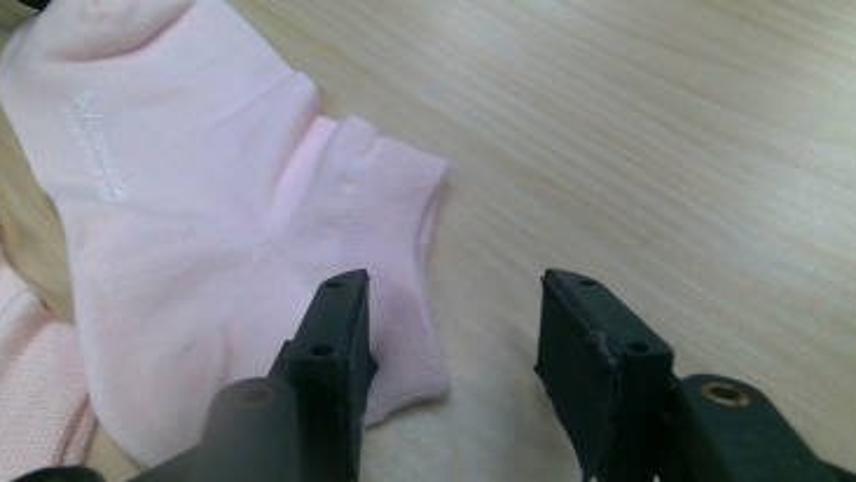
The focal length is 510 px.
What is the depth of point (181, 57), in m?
0.169
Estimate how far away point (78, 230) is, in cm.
13.1
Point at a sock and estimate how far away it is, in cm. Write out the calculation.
Pixel: (230, 197)
Edges: (69, 238), (442, 171)
Size in the image = √((442 - 69)² + (238 - 171)²) = 379 px
Physical size ≈ 9.9 cm
Depth = focal length · physical size / size in the image = 510 · 9.9 / 379 = 13.3 cm
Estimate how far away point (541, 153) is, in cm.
14.8
